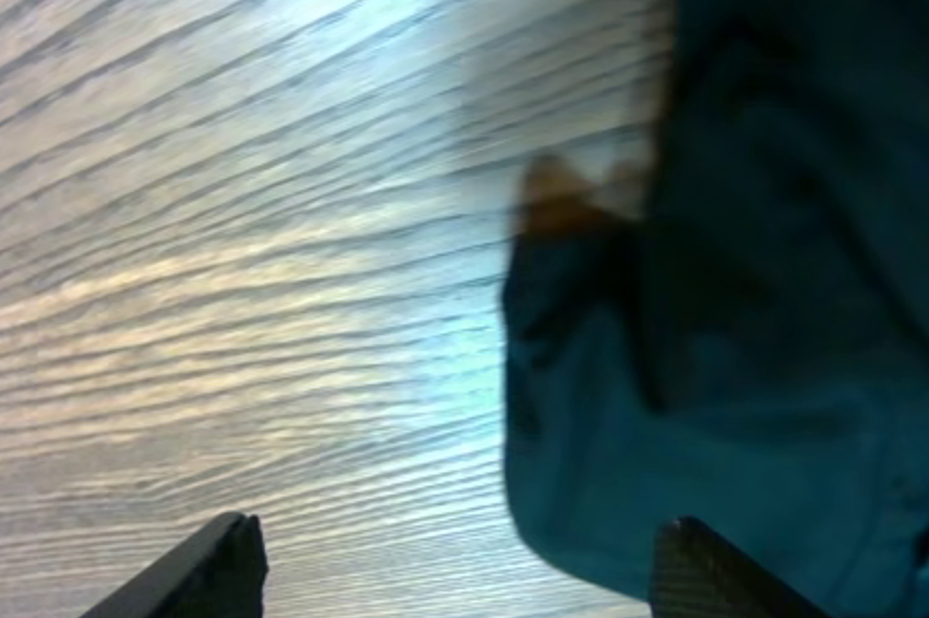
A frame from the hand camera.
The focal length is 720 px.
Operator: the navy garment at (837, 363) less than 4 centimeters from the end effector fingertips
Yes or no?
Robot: No
